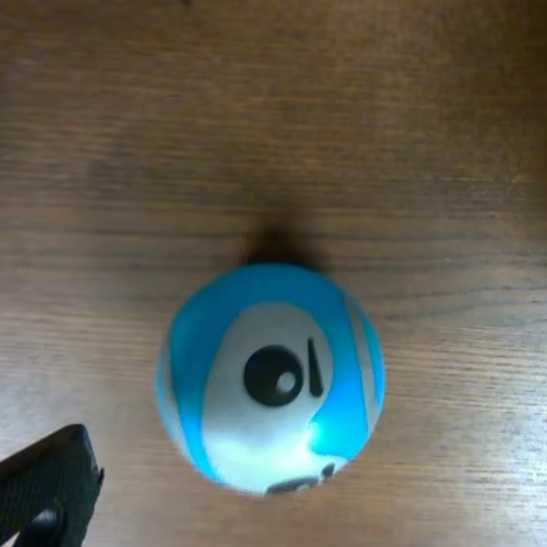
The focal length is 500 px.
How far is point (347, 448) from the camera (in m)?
0.12
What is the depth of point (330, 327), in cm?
11.6
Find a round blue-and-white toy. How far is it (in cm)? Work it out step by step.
Location: (269, 366)
Edges: (270, 265), (270, 493)
Size in the image = 493 − 265 = 228 px
True size ≈ 5.3 cm
Depth = focal length × true size ÷ size in the image = 500 × 5.3 ÷ 228 = 11.6 cm
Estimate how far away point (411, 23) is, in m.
0.14
